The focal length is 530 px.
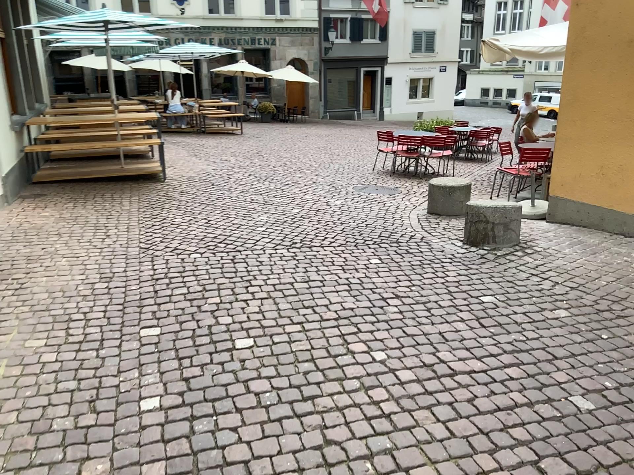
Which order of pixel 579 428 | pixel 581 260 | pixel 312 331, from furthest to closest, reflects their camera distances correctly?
pixel 581 260
pixel 312 331
pixel 579 428

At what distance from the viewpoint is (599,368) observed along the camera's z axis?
2756 mm

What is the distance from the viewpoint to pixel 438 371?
2.72 m

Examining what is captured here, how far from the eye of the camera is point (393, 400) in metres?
2.47

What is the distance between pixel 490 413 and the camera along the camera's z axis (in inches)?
93.3

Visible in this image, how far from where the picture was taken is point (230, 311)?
11.2 ft

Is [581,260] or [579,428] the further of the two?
[581,260]

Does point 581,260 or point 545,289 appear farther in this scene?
point 581,260

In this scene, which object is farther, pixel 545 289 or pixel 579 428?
pixel 545 289

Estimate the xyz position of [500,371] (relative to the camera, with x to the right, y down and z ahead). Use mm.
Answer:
(975, 690, 2723)

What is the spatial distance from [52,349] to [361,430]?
1785 millimetres

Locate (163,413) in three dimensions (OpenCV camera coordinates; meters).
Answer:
(-0.67, 0.79, 2.37)

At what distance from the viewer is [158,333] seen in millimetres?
3104

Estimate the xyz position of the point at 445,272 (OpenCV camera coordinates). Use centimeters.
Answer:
(107, 28, 422)

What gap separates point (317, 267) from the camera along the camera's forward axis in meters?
4.22

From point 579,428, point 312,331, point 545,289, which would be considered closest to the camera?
point 579,428

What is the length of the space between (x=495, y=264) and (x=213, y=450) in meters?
3.07

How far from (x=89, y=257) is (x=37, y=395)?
6.86 feet

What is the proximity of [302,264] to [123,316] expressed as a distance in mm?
1484

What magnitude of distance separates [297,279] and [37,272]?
80.8 inches

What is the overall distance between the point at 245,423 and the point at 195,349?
0.75m

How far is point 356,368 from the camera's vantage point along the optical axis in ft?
8.99

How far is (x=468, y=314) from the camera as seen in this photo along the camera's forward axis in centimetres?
342
